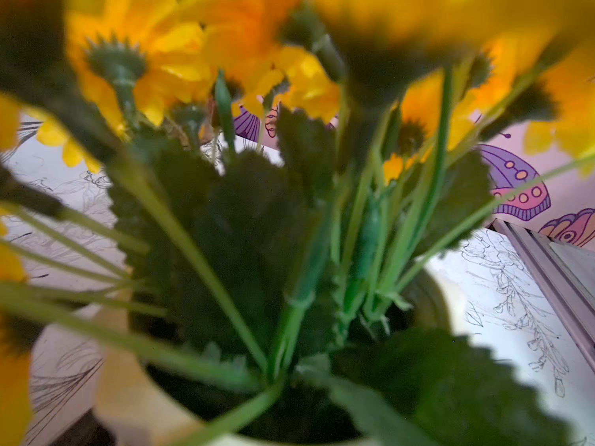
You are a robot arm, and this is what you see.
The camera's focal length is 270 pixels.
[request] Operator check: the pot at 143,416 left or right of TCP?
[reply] left
